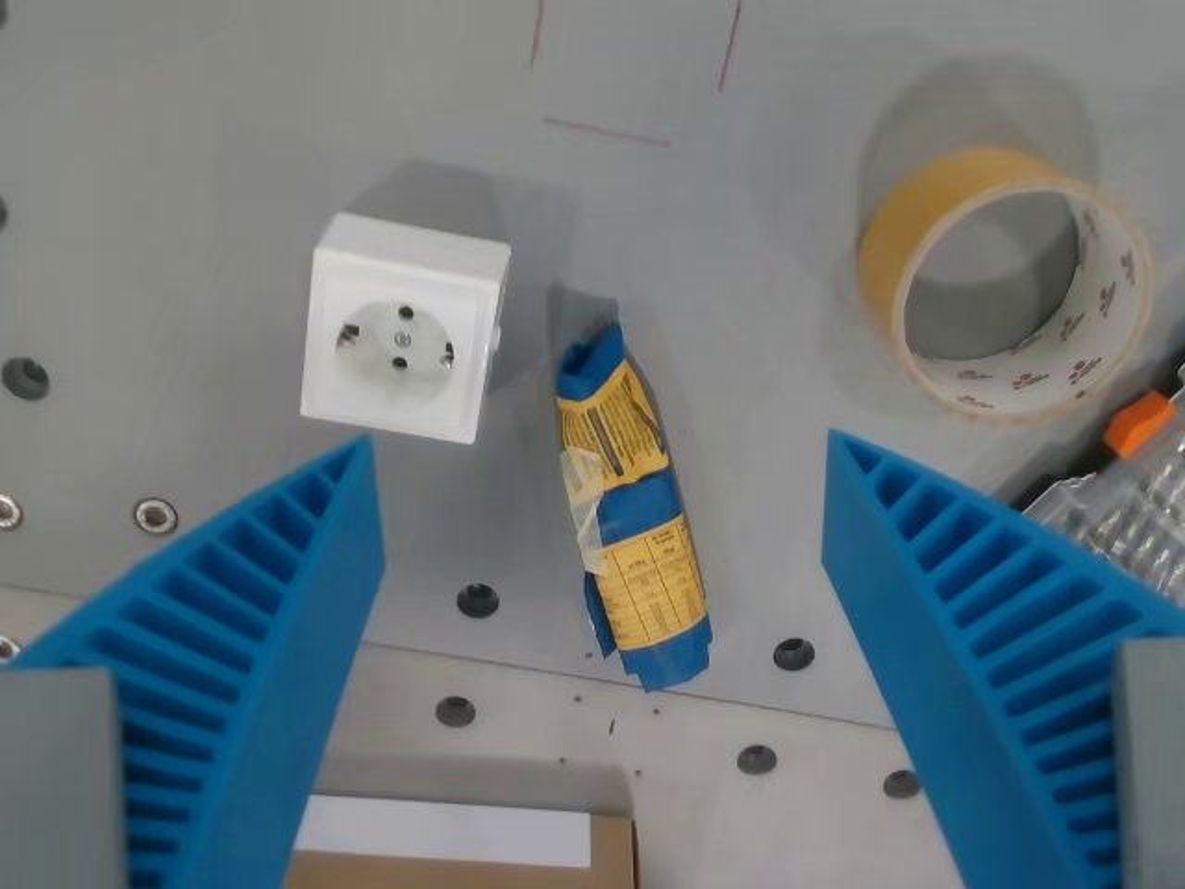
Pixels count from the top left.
At which pixel can you see the white wall socket, and how far away, in mm? (402, 352), 393 millimetres
Give the pixel coordinates of the blue bag. (630, 512)
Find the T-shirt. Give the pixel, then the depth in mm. no T-shirt in view
Give a pixel on the table, and its distance along the optical axis in mm. (223, 149), 391 millimetres
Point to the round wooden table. round wooden table not found
